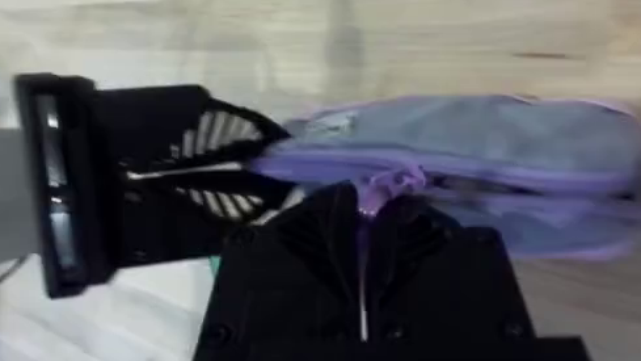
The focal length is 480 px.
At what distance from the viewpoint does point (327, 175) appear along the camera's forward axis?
23.8cm

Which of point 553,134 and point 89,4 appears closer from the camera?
point 553,134

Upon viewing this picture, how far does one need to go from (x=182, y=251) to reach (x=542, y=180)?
17.4 cm

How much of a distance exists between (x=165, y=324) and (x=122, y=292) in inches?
2.72

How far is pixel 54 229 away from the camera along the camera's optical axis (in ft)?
0.726

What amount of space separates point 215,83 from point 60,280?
22.8cm

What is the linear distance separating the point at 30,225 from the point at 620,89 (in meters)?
0.290

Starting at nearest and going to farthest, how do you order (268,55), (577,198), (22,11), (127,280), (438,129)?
1. (577,198)
2. (438,129)
3. (268,55)
4. (127,280)
5. (22,11)

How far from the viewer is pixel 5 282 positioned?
0.637m

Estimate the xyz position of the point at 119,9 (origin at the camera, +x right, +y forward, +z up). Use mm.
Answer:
(-197, 485, 169)

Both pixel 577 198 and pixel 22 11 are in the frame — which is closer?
pixel 577 198

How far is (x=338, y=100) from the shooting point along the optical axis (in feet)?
1.120

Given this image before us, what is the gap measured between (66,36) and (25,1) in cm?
10.0

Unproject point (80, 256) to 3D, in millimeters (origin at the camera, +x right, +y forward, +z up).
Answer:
(-107, 226, -34)

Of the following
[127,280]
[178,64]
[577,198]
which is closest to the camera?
[577,198]

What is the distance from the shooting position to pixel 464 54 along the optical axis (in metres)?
0.286

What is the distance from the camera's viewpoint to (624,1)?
0.773 ft

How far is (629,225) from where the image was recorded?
214 mm

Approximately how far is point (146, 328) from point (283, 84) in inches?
10.87

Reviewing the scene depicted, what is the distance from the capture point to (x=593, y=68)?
9.67 inches

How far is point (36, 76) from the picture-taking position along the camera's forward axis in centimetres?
21.8

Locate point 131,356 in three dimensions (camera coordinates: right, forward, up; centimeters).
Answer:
(-18.3, 49.2, -17.1)

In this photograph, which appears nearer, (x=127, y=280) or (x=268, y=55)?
(x=268, y=55)
